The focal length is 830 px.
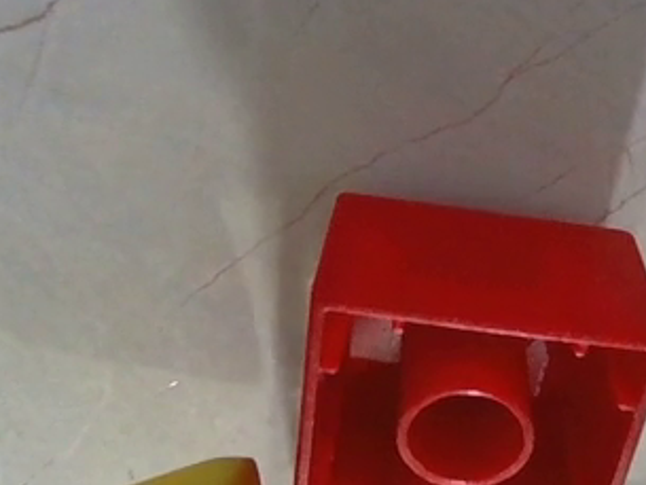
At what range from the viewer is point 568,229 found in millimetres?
86

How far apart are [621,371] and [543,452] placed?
0.019m

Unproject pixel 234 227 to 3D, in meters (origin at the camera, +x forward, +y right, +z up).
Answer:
(0.097, -0.010, 0.002)

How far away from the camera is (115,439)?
116mm

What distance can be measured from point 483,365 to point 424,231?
15mm

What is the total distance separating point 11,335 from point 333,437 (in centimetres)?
4.4

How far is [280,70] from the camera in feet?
0.284

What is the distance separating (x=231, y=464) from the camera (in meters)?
0.090

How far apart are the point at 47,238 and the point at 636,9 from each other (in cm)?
7.0

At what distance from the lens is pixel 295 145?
0.297 ft

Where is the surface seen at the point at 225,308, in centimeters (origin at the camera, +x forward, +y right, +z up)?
(10.3, -1.1, -0.8)

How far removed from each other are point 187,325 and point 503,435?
0.140 feet

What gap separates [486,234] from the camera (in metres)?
0.084

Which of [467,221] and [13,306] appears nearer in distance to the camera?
[467,221]

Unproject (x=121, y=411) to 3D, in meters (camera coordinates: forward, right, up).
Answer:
(0.114, -0.025, -0.022)

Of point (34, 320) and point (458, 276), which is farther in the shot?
point (34, 320)

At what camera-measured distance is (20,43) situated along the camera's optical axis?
0.089m

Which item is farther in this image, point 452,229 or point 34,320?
point 34,320

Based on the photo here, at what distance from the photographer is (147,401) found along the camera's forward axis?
0.112 meters

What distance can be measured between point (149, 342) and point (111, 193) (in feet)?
0.067

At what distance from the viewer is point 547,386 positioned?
9.2cm
